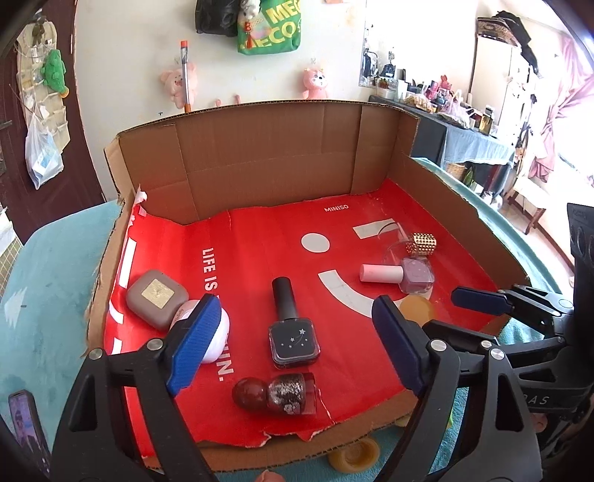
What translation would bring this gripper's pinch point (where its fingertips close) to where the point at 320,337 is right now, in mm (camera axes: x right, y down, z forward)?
(21, 47, 43)

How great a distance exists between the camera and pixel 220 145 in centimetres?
22.6

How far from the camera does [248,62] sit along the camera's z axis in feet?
3.157

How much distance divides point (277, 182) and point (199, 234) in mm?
115

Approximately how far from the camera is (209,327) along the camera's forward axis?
0.312 ft

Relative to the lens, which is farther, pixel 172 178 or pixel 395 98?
pixel 395 98

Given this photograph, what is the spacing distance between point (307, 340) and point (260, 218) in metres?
0.165

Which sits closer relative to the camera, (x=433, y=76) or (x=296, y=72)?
(x=296, y=72)

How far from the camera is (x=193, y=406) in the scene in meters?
0.121

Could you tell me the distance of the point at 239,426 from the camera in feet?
0.374

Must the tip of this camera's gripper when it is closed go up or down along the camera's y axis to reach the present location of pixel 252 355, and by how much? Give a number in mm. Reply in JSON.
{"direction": "down", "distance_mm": 58}

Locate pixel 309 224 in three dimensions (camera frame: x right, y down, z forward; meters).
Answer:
(0.018, -0.016, 0.281)

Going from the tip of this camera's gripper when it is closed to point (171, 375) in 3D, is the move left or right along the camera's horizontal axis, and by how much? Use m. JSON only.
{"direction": "left", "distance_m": 0.040}

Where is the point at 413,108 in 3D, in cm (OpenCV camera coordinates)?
(72.3, -78.5, 110.2)

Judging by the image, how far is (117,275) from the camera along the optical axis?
0.502 feet

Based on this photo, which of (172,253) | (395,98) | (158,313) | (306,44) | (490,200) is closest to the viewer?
(158,313)

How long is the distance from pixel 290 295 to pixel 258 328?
3.9 cm

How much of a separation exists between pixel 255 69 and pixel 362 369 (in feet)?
4.474

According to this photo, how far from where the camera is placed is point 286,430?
11.0cm

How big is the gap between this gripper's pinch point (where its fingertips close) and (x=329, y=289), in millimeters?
86

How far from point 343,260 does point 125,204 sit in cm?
24.2

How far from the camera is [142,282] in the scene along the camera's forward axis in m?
0.163

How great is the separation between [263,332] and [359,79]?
5.206ft

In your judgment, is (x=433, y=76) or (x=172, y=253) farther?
(x=433, y=76)

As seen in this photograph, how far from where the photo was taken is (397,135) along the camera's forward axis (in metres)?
0.282

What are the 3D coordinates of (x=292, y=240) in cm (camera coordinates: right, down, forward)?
(-0.3, 0.4, 25.6)

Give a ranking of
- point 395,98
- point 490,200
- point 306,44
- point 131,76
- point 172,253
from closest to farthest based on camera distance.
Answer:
point 172,253
point 131,76
point 306,44
point 395,98
point 490,200
